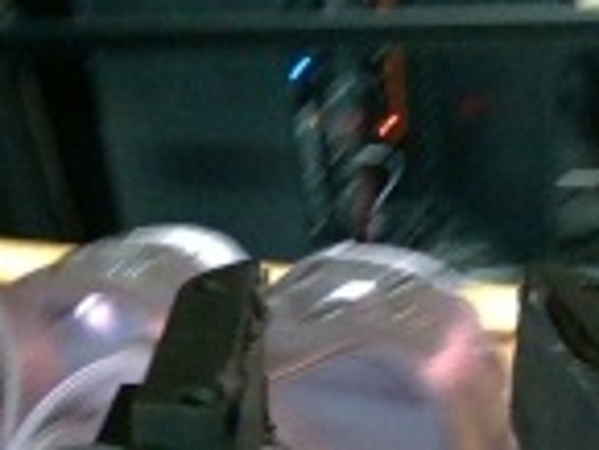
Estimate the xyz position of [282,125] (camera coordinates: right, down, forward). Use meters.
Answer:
(-0.026, -0.162, 1.504)

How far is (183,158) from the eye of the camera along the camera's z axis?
5.142 ft

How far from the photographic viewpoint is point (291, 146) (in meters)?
1.517

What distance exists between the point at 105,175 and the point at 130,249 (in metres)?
1.378

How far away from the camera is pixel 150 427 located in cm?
7.8

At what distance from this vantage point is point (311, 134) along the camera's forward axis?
5.294ft

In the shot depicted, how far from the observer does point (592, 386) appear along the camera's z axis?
0.080 m

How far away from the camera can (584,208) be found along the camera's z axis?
1.968 m

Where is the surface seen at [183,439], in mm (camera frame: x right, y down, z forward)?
(-10, 19, 78)

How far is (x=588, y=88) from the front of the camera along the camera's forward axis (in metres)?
1.812

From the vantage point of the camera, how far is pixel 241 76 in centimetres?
147.7

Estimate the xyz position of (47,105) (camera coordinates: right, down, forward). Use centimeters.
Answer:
(-39.5, -18.6, 143.2)

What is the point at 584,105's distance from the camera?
184.2 centimetres

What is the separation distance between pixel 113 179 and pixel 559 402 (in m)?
1.556

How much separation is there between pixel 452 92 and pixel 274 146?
0.468 metres
